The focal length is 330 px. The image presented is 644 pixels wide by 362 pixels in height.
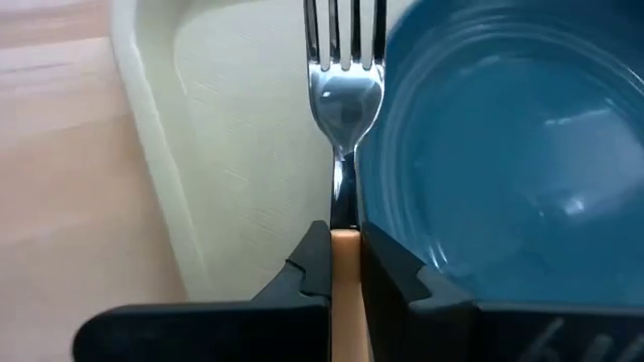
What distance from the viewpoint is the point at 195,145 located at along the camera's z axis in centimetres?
14.7

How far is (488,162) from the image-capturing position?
0.536 ft

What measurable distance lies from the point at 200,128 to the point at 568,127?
199 millimetres

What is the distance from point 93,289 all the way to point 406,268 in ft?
0.426

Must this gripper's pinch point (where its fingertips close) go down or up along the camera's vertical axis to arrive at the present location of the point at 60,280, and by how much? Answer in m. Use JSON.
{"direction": "down", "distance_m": 0.020}

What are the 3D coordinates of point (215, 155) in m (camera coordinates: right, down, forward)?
(-0.050, -0.013, 0.149)

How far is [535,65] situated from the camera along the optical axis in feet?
0.604

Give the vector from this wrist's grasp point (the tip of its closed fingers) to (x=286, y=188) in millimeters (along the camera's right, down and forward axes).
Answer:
(-28, -17, 45)

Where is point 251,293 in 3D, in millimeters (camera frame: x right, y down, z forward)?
(-31, 46, 138)

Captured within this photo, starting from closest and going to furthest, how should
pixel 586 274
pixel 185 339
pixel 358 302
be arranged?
pixel 185 339
pixel 358 302
pixel 586 274

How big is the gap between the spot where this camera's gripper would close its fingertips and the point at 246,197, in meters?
0.061

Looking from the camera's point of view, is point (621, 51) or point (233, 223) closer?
point (233, 223)

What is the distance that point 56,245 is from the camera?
134 mm

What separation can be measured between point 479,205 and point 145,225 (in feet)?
0.508

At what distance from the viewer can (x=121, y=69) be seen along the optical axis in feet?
0.496

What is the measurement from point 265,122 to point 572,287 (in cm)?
17.1

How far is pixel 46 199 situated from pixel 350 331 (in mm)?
138

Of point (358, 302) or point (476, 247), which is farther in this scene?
point (476, 247)

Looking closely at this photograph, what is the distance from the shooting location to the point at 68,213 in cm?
13.7

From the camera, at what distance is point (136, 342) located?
1.38 inches

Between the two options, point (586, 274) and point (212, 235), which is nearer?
point (212, 235)

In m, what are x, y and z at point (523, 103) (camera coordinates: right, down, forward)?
(0.111, -0.045, 0.180)

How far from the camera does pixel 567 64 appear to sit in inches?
7.35

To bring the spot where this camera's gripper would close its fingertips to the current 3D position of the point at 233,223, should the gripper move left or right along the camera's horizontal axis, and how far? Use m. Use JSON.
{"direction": "left", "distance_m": 0.050}

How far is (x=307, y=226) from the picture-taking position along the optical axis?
152mm

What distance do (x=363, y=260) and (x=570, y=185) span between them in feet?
0.492

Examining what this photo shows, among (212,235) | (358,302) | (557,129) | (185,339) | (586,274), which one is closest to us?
(185,339)
